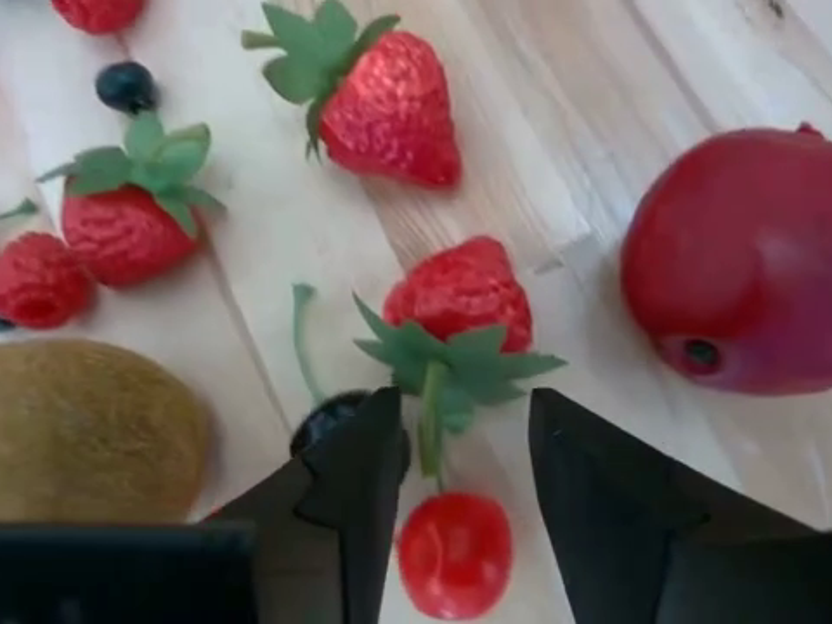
[INFO] the strawberry at [368, 77] lateral displacement: 0.02 m left
[INFO] the dark berry at [125, 87] lateral displacement: 0.09 m left
[INFO] the kiwi lateral displacement: 0.08 m left
